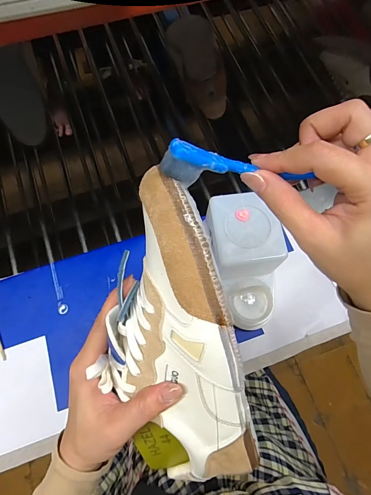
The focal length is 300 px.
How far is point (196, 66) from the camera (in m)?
0.595
